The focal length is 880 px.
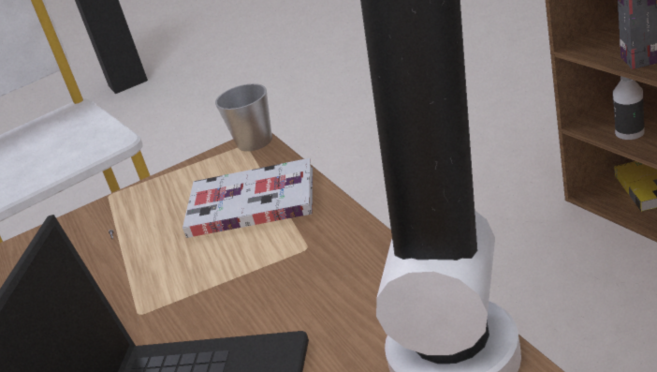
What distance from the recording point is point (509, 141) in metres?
2.65

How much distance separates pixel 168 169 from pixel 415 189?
28.21 inches

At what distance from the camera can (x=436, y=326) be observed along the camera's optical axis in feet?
2.62

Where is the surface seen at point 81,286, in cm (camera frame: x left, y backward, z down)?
(26.2, -93.9, 10.6)

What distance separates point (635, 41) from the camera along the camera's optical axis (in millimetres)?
1915

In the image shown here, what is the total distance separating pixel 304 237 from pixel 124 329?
26.3cm

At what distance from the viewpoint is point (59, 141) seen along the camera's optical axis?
2.25m

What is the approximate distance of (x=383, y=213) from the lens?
248.1 cm

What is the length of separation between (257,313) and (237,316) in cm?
2.5

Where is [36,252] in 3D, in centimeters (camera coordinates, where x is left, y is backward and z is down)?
(29.0, -88.0, 6.6)

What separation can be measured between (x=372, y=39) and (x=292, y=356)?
394mm

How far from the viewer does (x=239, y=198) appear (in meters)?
1.22

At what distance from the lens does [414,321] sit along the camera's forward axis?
0.80 m

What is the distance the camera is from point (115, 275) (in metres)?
1.17

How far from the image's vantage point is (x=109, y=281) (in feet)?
3.79

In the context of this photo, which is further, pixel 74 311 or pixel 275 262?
pixel 275 262

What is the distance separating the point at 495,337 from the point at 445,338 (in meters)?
0.08

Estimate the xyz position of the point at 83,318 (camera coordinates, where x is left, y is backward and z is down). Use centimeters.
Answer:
(25.7, -92.9, 13.9)
